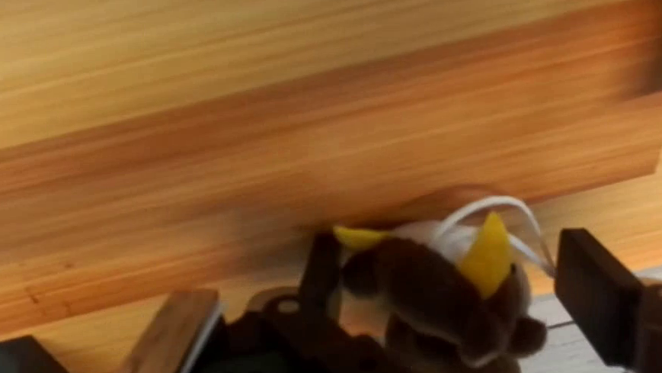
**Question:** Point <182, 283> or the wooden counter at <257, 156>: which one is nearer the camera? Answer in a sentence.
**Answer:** Between point <182, 283> and the wooden counter at <257, 156>, the lens is nearest to the wooden counter at <257, 156>.

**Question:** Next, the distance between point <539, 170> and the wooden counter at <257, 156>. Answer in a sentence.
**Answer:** The segment joining point <539, 170> and the wooden counter at <257, 156> has a length of 7.8 centimetres.

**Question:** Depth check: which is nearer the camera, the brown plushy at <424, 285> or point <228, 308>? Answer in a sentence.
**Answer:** The nearer to the camera, of the brown plushy at <424, 285> and point <228, 308>, is the brown plushy at <424, 285>.

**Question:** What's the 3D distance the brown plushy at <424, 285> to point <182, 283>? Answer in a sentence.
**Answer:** distance from the brown plushy at <424, 285> to point <182, 283> is roughly 7.2 centimetres

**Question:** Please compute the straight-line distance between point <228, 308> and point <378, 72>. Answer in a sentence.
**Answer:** Point <228, 308> and point <378, 72> are 8.9 centimetres apart.

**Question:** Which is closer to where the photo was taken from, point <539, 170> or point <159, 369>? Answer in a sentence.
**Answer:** Of point <539, 170> and point <159, 369>, the one in front from the camera's view is point <159, 369>.

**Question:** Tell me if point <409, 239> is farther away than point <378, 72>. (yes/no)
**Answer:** Yes

